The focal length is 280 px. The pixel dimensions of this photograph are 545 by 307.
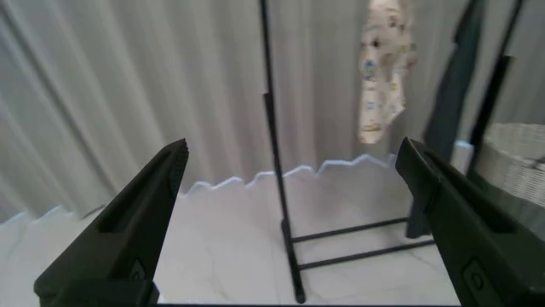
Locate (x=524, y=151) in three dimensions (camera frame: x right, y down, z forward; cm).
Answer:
(102.0, -1.6, 110.4)

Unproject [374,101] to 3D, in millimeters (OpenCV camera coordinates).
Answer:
(276, -145, 740)

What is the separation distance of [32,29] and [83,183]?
774mm

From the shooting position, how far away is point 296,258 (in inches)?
46.42

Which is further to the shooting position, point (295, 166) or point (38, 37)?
point (295, 166)

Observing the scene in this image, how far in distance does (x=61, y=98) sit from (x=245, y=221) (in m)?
1.021

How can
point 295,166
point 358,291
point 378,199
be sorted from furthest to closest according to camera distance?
point 295,166 > point 378,199 > point 358,291

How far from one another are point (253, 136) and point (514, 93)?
1.546m

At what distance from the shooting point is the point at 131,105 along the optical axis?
4.327 feet

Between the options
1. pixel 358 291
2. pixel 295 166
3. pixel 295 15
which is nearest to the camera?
pixel 358 291

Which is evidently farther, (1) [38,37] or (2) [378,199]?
(2) [378,199]

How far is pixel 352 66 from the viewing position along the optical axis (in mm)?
1365

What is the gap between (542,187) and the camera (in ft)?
2.724

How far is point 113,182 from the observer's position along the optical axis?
4.970 ft

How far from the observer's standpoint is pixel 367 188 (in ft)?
4.876

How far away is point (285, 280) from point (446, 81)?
2.913ft

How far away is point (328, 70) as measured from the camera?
1367mm

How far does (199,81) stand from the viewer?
51.82 inches

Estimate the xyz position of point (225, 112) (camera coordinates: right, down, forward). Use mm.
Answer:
(-235, -221, 1423)

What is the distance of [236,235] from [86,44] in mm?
1052

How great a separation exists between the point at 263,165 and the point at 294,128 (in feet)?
0.986

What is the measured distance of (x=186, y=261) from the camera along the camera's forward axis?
122.6cm

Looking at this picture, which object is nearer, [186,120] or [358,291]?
[358,291]
